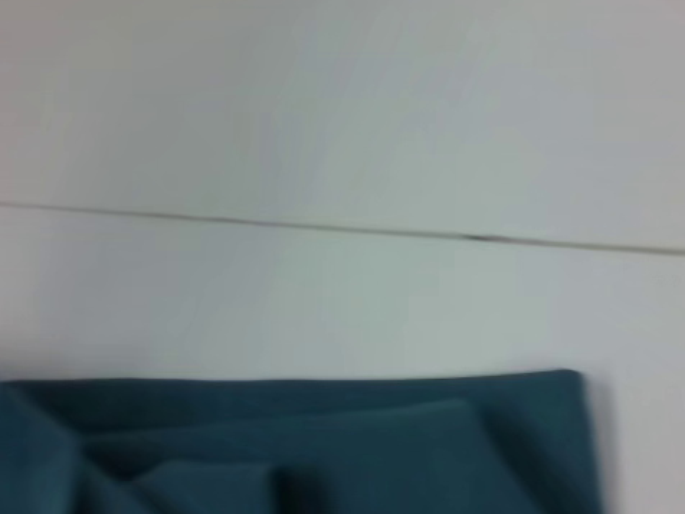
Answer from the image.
Prompt: Which sits further from the lens, the surface at (619,431) or the surface at (71,92)? Reply in plain English.
Response: Comparing how far the surface at (71,92) and the surface at (619,431) are from the camera, the farther is the surface at (71,92).

Prompt: What's the camera-distance offset of the surface at (597,53) beyond the surface at (635,316)? Use centimeters. Reply in plain English.
Response: The front-to-back separation from the surface at (635,316) back to the surface at (597,53) is 8.2 centimeters.

Prompt: Between the surface at (183,39) and the surface at (356,244), what's the distance? Use centimeters. Reply in plain English.
Response: A string stretched from the surface at (183,39) to the surface at (356,244) would measure 17.3 centimeters.

Prompt: Can you measure the surface at (589,310) to the surface at (597,53)? Use centimeters. Reply in plain English.
Response: The surface at (589,310) and the surface at (597,53) sit about 13.5 centimeters from each other.

